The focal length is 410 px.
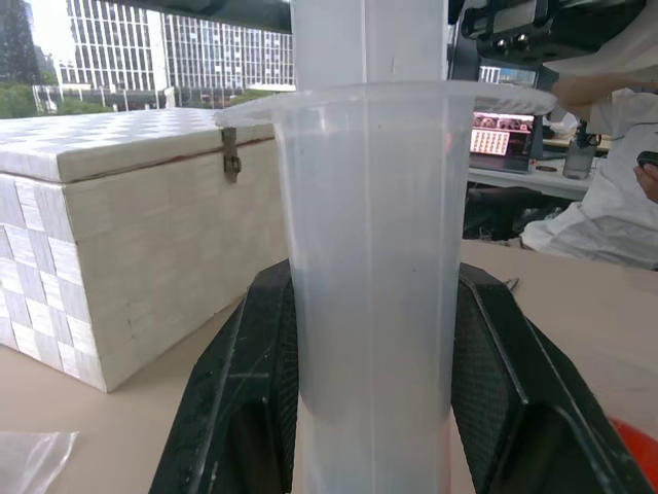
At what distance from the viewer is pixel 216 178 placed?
324mm

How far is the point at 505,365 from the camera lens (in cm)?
6.1

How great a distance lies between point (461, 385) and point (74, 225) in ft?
0.75

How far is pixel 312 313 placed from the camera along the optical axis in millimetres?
80

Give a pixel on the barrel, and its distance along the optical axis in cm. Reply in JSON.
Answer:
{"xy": [370, 287], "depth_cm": 7.3}

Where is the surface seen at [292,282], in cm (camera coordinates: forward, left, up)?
(8.4, 0.8, -0.7)

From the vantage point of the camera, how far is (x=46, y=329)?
0.27 meters

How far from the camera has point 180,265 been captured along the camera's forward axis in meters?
0.30

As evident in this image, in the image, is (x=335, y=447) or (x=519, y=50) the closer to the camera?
(x=335, y=447)

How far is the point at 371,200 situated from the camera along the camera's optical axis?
0.07 m

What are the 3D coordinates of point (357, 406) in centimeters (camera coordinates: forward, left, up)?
(8.2, -0.5, -3.2)

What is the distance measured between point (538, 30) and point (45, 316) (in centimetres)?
30.9

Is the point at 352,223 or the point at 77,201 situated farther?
the point at 77,201

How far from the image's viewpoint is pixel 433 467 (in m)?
0.09

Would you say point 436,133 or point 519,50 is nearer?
point 436,133

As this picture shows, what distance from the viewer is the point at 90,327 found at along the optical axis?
246mm

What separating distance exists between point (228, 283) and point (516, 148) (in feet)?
2.93

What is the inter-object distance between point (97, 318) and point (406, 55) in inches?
9.84
